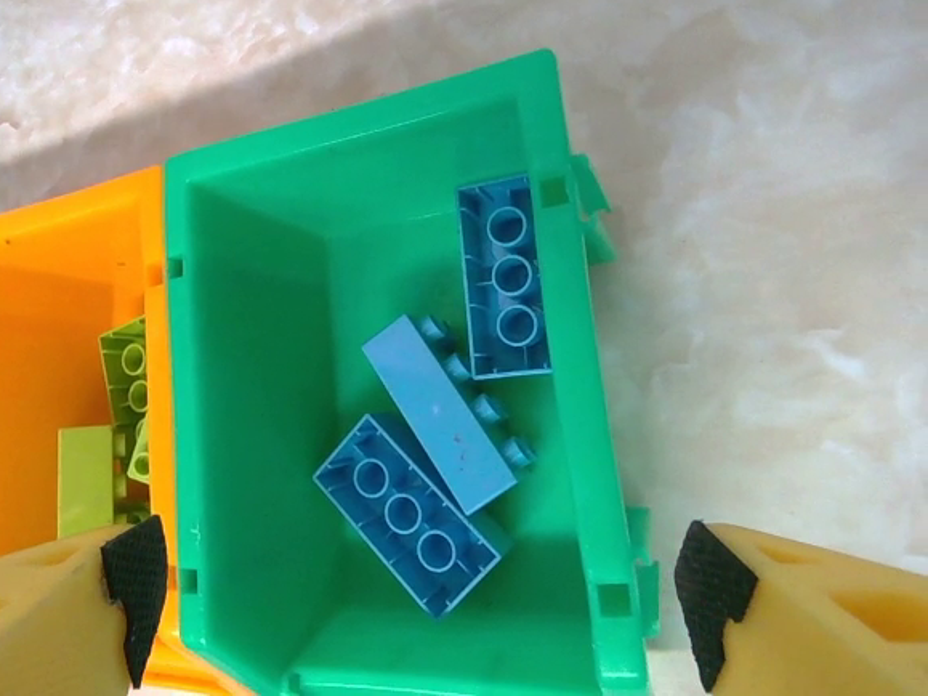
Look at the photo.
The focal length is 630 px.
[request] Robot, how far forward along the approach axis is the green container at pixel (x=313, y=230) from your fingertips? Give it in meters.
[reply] 0.165
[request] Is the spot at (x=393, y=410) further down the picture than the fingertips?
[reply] No.
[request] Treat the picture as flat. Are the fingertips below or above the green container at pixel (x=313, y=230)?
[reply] Below.
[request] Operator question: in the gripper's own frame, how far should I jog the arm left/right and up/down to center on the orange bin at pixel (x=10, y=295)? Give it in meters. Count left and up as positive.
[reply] (0.167, -0.031)
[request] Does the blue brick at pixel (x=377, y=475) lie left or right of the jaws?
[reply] left
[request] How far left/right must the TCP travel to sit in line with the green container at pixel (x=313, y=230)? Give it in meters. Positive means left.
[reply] 0.039
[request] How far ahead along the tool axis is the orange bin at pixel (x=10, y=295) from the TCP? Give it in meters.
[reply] 0.168
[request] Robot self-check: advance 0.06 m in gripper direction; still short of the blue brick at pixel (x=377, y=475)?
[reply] Yes.
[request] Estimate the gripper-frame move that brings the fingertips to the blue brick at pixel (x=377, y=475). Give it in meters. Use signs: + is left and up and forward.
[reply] (0.013, -0.073, 0.106)
